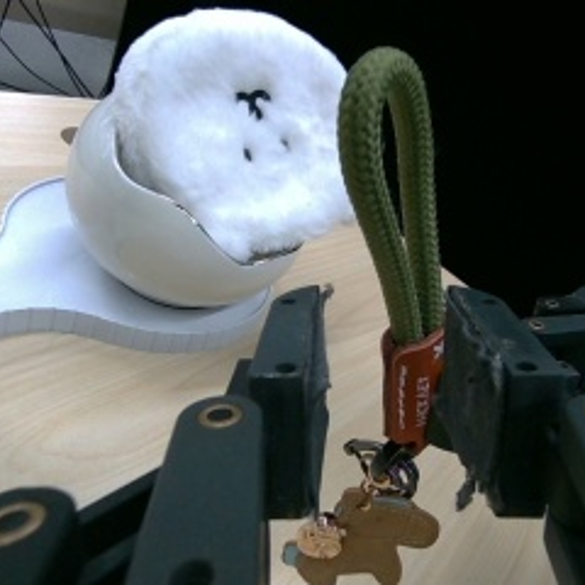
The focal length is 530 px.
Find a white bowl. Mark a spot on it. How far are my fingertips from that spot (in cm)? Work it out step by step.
Where the fingertips would meet: at (391, 322), depth ≈ 11.2 cm
White bowl: at (147, 242), depth ≈ 25.0 cm
Ahead = object depth − fingertip depth = 25.0 − 11.2 = 13.8 cm
Right of the fingertips ≈ -10.2 cm
Down from the fingertips ≈ -3.0 cm
Total distance = √(ahead² + right² + down²) = √(13.8² + (-10.2)² + (-3.0)²) = 17.4 cm
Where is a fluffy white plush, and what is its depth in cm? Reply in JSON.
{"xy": [223, 98], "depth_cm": 26.7}
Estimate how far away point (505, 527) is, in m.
0.301
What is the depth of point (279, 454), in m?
0.078
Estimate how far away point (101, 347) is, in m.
0.275
